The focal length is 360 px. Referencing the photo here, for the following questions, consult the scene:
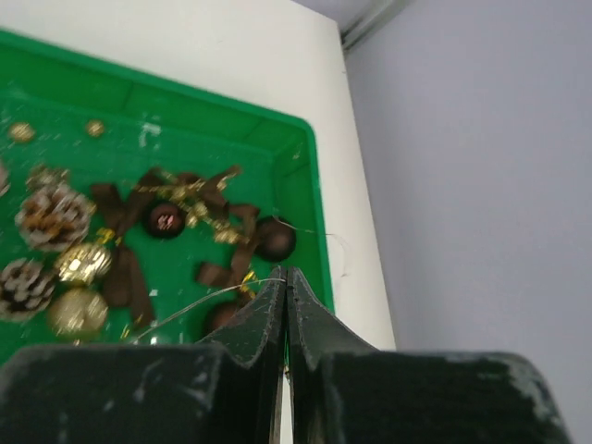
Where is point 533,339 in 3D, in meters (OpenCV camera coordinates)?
(0.264, 0.127, 0.399)

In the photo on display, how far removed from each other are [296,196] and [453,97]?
0.874 feet

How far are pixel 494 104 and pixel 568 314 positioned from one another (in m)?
0.252

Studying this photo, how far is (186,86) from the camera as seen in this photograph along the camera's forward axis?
0.314m

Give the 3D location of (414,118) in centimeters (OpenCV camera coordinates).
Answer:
(17.3, -15.5, 52.6)

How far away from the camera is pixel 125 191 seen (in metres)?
0.317

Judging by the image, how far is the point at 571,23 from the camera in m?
0.377

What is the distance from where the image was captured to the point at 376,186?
0.577 metres

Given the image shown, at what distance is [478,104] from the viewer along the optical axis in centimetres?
45.2

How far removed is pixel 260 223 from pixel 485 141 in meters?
0.302

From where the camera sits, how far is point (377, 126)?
1.902 feet

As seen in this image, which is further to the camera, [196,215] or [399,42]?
[399,42]

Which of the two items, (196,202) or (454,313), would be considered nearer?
(196,202)

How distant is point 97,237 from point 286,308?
0.246 meters

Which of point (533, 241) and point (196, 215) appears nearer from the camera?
point (196, 215)

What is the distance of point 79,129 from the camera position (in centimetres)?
30.7

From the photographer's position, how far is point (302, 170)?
0.390 meters

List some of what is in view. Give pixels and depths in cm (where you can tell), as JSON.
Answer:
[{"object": "thin wire", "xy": [204, 299]}, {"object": "tray", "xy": [185, 103], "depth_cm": 32.4}]
